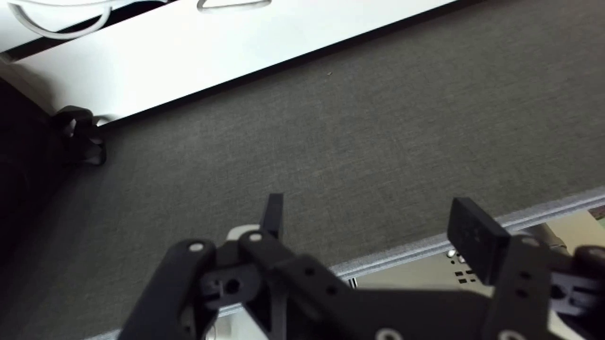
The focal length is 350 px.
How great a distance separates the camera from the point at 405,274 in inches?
26.25

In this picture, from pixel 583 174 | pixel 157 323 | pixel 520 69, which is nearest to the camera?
pixel 157 323

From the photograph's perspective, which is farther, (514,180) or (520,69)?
(520,69)

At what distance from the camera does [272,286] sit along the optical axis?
98 millimetres

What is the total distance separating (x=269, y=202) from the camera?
0.147m

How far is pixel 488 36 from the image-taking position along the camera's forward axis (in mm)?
570

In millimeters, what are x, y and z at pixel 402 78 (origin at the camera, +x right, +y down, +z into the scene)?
(159, -152, 561)

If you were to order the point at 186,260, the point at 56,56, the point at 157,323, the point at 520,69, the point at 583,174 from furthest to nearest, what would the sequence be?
the point at 56,56, the point at 520,69, the point at 583,174, the point at 186,260, the point at 157,323

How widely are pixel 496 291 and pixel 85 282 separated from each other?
0.524m

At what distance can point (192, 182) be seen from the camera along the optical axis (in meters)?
0.536

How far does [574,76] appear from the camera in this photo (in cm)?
47.5

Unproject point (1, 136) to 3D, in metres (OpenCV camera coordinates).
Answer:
(-0.435, -0.051, 0.499)

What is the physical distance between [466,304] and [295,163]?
0.421 metres

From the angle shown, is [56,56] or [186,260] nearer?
[186,260]

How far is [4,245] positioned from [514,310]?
58.2 centimetres

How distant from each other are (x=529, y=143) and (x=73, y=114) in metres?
0.729

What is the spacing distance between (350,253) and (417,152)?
168 mm

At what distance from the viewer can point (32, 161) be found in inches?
20.62

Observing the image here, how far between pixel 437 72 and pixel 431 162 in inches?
7.20

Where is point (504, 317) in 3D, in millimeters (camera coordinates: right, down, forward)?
(43, 32, 75)

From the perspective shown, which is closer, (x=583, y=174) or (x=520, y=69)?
(x=583, y=174)

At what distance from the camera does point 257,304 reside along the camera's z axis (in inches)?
4.60

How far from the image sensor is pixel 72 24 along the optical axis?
523 mm
